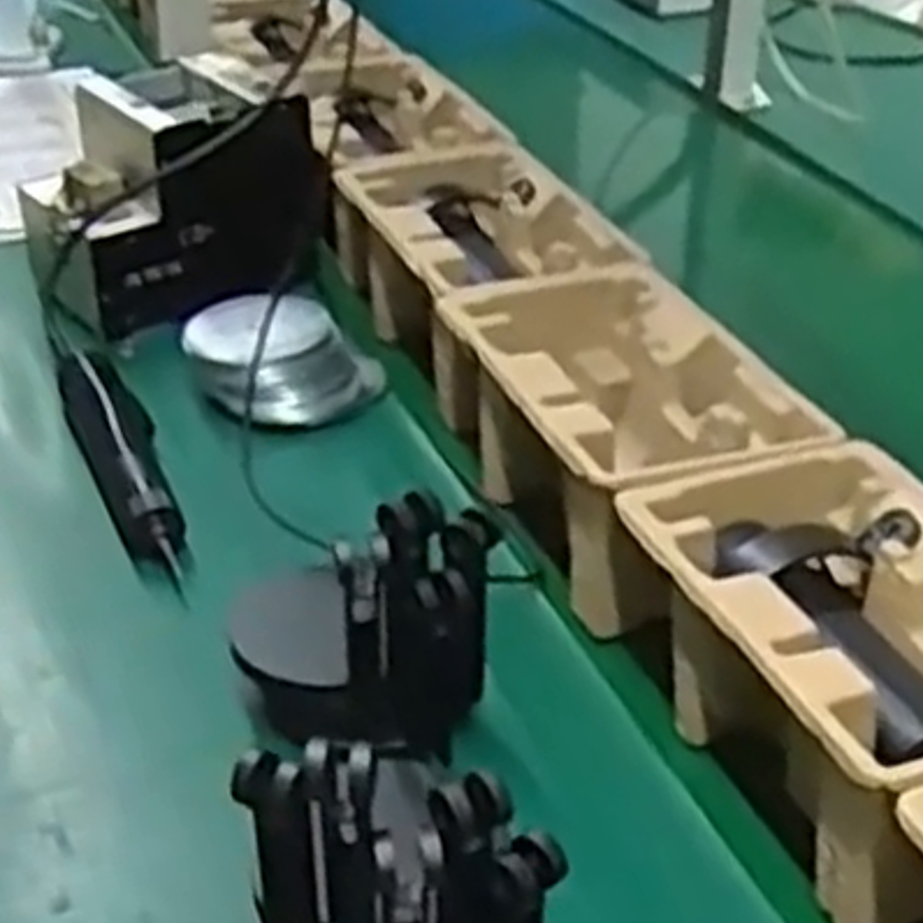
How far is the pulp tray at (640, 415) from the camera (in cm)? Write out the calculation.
Edge pixels: (436, 355), (663, 588)
Actual size ≈ 19.2 cm
Size in pixels = √((663 − 436)² + (588 − 355)²) = 325 px
Focal length ≈ 1570 px
Depth = focal length × actual size ÷ size in pixels = 1570 × 19.2 ÷ 325 = 92.8 cm
